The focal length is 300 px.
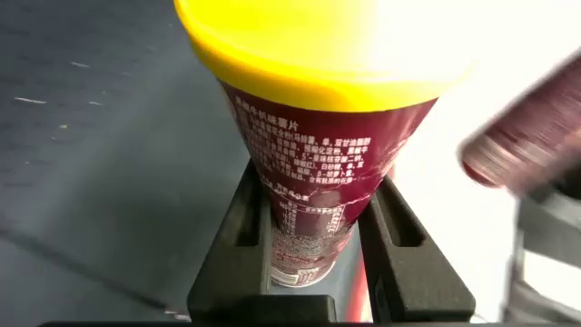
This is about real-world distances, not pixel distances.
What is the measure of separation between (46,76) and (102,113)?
5.9cm

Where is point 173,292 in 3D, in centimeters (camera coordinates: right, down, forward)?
(-8.9, 9.4, 23.1)

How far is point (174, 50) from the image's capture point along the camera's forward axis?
1.266ft

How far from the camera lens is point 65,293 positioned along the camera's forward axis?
226mm

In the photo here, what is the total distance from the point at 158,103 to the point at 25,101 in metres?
0.113

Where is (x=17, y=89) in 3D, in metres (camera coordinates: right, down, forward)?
(-0.222, -0.066, 0.244)

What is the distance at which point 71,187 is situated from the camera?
27.1cm

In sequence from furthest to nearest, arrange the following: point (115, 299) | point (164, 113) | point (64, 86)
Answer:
point (164, 113), point (64, 86), point (115, 299)

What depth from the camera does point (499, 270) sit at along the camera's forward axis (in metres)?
0.405

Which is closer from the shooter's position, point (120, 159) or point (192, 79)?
point (120, 159)

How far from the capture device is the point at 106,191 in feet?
0.892

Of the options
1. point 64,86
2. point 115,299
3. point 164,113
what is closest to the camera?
point 115,299

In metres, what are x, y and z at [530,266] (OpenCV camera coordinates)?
(0.333, 0.133, 0.413)

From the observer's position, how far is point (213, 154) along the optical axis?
0.985 feet

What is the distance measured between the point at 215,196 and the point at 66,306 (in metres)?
0.134

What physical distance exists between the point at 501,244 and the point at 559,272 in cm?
7.6

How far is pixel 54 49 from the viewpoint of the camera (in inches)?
10.26

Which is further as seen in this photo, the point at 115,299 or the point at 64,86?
the point at 64,86

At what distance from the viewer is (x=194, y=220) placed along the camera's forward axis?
10.33 inches

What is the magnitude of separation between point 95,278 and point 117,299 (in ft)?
0.084

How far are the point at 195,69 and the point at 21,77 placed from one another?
168mm

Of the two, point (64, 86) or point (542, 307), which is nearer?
point (64, 86)

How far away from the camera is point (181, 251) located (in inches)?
9.75
